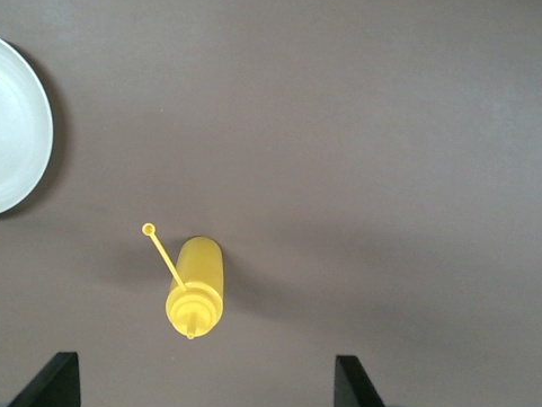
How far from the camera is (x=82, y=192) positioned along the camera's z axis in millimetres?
468

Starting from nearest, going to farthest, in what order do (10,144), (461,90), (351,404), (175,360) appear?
(351,404) < (10,144) < (461,90) < (175,360)

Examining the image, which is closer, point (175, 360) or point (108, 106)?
point (108, 106)

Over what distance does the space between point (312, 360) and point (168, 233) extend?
0.755ft

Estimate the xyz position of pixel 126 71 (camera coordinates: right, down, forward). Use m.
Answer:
(-0.151, -0.138, 0.446)

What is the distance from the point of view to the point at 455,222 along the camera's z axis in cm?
50.6

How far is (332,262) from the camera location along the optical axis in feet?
1.652

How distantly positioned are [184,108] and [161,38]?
7.4 cm

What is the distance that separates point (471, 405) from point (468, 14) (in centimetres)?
45.9

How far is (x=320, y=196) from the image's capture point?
48.8 cm

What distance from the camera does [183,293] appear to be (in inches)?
13.75

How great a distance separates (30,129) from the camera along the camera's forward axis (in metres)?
0.443

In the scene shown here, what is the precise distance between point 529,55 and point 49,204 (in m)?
0.541

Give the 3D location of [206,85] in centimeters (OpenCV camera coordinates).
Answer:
(-6.8, -12.4, 45.5)

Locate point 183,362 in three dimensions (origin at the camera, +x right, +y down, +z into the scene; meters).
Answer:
(-0.106, 0.192, 0.517)

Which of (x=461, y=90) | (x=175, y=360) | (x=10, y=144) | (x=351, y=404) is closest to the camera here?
(x=351, y=404)

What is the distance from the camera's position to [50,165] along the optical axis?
18.06 inches

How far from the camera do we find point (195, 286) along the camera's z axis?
1.162ft

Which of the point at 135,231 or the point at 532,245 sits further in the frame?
the point at 532,245

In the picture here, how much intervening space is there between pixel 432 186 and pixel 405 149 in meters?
0.053

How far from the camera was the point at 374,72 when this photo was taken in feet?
1.530

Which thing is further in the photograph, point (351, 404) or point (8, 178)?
point (8, 178)

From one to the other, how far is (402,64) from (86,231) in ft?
1.274
